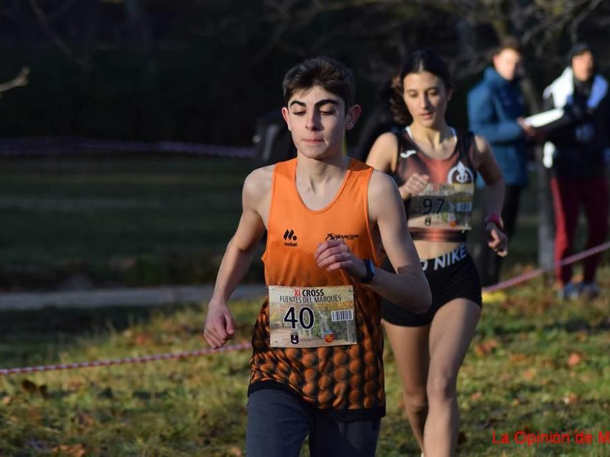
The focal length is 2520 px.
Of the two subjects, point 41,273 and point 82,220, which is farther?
point 82,220

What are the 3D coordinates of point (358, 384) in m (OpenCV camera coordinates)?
(0.18, 0.53, 8.55)

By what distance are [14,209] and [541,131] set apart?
23743 millimetres

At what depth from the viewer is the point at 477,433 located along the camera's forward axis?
13.7 m

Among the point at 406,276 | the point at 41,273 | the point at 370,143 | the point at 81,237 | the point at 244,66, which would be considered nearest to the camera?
the point at 406,276

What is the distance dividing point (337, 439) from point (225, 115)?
59.0m

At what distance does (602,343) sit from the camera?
1790 cm

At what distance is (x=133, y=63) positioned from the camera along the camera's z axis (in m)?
69.1

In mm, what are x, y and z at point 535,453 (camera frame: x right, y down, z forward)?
(1140, 1111, 12426)

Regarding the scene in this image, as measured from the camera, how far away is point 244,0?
64.8m

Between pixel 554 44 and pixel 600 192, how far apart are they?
4445 mm

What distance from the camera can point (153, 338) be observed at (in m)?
19.3

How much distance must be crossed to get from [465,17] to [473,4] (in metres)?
0.28

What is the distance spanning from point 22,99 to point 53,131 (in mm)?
1722

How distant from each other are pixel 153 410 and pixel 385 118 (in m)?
3.16

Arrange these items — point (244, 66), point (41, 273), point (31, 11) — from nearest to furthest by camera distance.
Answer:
1. point (41, 273)
2. point (31, 11)
3. point (244, 66)

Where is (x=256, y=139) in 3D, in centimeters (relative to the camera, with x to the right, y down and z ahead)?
(-37, -68, 1903)

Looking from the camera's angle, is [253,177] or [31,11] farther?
[31,11]

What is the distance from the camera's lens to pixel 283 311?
28.2ft

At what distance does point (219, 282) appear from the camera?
8845 mm

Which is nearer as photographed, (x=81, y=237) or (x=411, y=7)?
(x=411, y=7)

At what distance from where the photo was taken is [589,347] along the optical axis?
17.7m

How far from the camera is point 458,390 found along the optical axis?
604 inches
